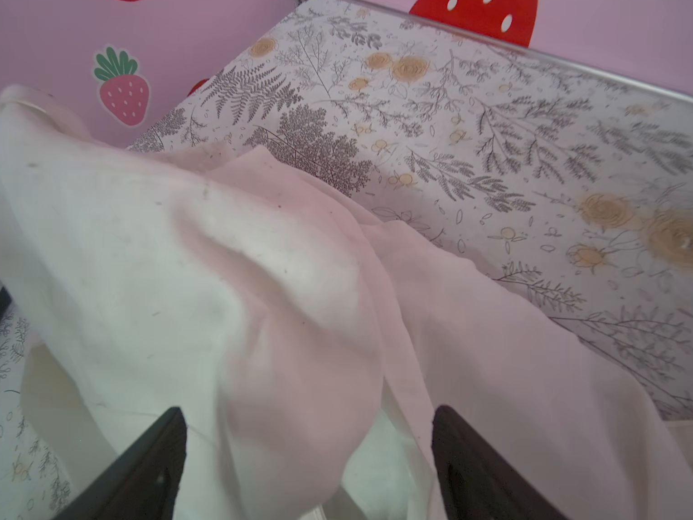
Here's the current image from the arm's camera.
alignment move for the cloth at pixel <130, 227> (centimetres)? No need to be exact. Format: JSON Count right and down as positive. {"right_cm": -6, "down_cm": -4}
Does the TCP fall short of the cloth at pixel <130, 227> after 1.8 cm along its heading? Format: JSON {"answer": true}
